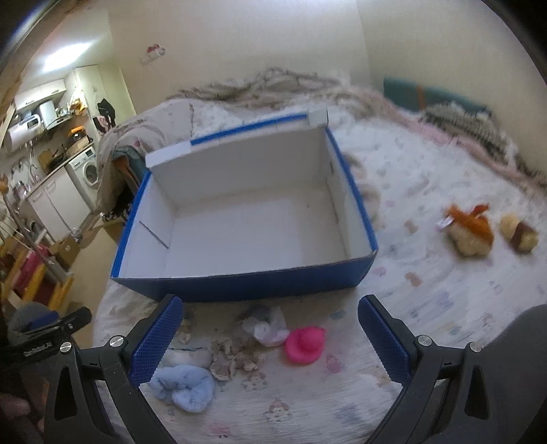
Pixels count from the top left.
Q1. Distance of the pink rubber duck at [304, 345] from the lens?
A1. It's roughly 209mm from the lens.

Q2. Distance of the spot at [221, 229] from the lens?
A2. It's roughly 378mm from the lens.

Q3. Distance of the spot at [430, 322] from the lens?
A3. It's roughly 200mm from the lens.

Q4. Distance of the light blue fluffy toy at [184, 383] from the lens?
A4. It's roughly 174mm from the lens.

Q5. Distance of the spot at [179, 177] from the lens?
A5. It's roughly 365mm from the lens.

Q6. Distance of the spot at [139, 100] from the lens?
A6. It's roughly 1275mm from the lens.

